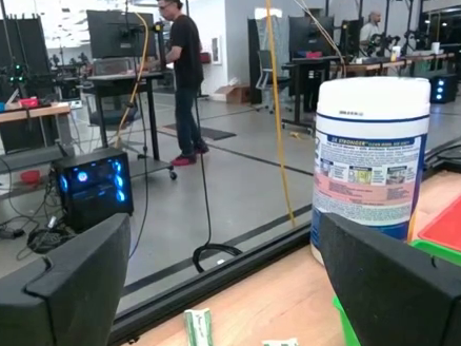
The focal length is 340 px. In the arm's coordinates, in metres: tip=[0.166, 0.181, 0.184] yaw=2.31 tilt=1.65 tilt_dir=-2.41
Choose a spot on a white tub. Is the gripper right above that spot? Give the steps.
White tub: at (373, 172)
Where the gripper would land: below the picture
Error right in the picture ≈ 0.155 m
Error up in the picture ≈ 0.204 m
Picture right, in the arm's axes = (cos(yaw), sin(yaw)) = (cos(2.31), sin(2.31)) = (-0.674, 0.739)
Picture up, in the arm's axes = (-sin(yaw), cos(yaw)) = (-0.739, -0.674)
Move = error right × picture right + error up × picture up = 0.155 × (-0.674, 0.739) + 0.204 × (-0.739, -0.674) = (-0.255, -0.023) m
New position = tip + move = (0.166, 0.181) + (-0.255, -0.023) = (-0.089, 0.158) m
Distance to move = √((-0.255)² + (-0.023)²) = 0.256 m
Lined up (within 0.02 m)? 0.256 ≥ 0.02, so no
